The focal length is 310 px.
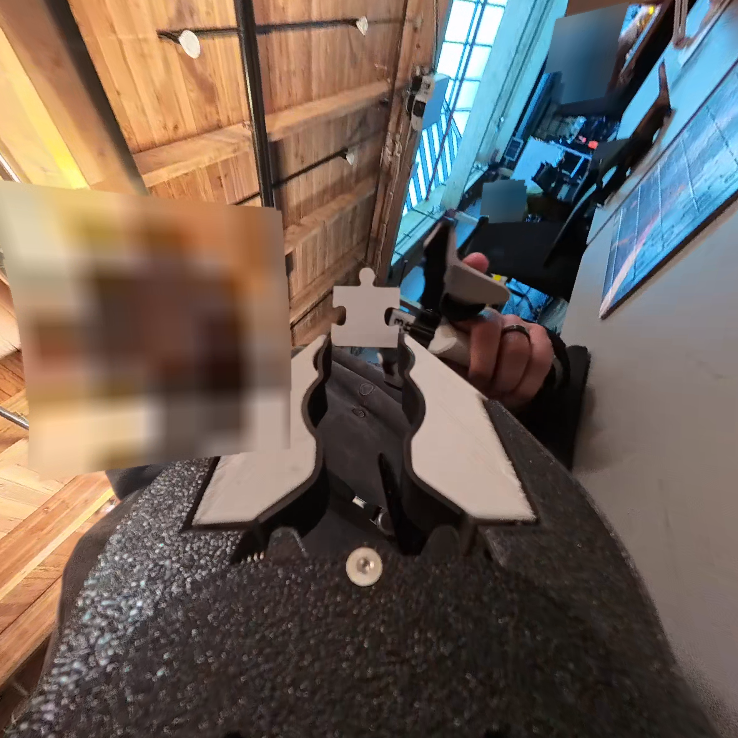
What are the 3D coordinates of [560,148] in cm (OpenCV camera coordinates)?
(298.7, -343.7, 482.7)

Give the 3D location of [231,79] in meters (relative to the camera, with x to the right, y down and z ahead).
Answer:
(-1.149, -2.428, 2.596)

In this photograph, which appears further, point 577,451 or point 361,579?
point 577,451

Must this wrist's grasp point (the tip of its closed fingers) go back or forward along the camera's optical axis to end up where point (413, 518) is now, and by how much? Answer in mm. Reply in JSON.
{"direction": "back", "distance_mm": 75}

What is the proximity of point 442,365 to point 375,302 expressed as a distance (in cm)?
5.9

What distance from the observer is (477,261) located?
0.779 feet

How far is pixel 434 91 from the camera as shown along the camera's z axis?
3920mm

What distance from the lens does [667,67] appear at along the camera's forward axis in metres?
0.837

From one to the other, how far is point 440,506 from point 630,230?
0.497 m

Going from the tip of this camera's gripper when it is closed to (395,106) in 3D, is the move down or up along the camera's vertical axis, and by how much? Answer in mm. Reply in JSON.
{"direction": "up", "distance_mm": 3812}

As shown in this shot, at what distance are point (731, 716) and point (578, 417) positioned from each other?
0.198 metres

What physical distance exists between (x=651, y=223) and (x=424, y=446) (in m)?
0.430

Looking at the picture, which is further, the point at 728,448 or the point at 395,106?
the point at 395,106

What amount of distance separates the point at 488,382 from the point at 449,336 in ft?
0.156

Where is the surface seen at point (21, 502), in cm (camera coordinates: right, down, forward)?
(-319.0, 122.3, 284.4)

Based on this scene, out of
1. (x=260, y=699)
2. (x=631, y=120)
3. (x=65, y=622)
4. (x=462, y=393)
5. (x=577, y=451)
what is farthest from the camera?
(x=631, y=120)

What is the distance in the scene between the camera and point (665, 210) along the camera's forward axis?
32.3 centimetres

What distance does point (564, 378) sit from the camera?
0.281 m

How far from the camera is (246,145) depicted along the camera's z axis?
2.702 m

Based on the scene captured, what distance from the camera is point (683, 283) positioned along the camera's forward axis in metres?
0.230

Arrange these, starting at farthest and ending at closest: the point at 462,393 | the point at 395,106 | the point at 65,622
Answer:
the point at 395,106, the point at 65,622, the point at 462,393

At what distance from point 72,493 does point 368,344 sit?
4.503 m

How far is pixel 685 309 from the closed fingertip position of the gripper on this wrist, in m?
0.225

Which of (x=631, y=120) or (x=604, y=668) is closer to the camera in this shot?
(x=604, y=668)

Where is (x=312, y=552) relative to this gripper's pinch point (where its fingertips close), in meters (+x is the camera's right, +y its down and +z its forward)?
(-0.054, 0.193, 0.149)

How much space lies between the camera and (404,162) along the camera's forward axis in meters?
4.943

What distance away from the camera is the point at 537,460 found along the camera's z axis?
75mm
